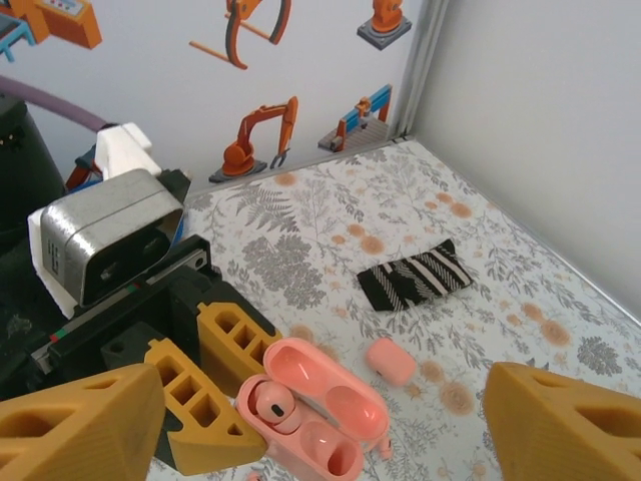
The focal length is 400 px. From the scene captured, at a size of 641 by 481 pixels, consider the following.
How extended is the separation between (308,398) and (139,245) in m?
0.094

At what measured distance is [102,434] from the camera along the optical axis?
7.1cm

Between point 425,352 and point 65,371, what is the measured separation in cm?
44.5

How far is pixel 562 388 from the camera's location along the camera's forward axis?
0.077 m

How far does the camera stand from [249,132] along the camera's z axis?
755 millimetres

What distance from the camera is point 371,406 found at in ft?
0.539

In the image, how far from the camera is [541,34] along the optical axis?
2.097 feet

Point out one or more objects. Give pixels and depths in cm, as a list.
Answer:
- open case (331, 422): 17.0 cm

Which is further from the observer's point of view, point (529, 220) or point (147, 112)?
point (529, 220)

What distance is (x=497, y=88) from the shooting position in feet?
2.427

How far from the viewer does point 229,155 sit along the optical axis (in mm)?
767

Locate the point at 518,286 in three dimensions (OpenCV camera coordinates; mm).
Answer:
(308, 73, 615)

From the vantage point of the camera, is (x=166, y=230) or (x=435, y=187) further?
(x=435, y=187)

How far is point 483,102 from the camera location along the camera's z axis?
0.776 m

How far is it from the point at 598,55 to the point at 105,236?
2.328ft

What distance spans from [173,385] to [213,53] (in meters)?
0.590

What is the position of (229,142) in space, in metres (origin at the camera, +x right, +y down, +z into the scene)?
(-0.174, -0.184, 0.747)

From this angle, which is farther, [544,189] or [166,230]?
[544,189]
